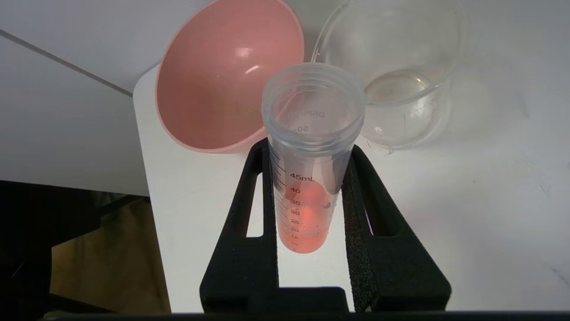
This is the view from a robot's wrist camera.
Figure out whether the red tube @ column 312, row 146 or the surface at column 445, row 99 is nearer the camera. The red tube @ column 312, row 146
Which has the larger distance to the camera, the surface at column 148, row 215 or the surface at column 132, row 84? The surface at column 148, row 215
The surface at column 209, row 122 nearer to the lens than the surface at column 453, row 162? Answer yes or no. No
I'd like the distance from the camera to the surface at column 490, row 251. Use centimetres. 21 cm
In this picture, how far from the camera is the surface at column 489, row 211, in centimetres? 21 cm
